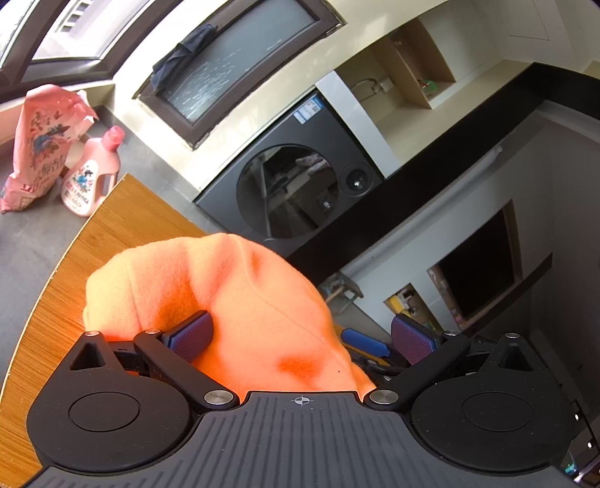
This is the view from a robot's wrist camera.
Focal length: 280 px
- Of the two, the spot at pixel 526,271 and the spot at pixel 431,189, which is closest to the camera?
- The spot at pixel 431,189
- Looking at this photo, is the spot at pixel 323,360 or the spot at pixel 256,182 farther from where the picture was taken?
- The spot at pixel 256,182
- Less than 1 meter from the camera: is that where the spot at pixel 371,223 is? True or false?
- False
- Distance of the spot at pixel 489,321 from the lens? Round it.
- 3.9 meters
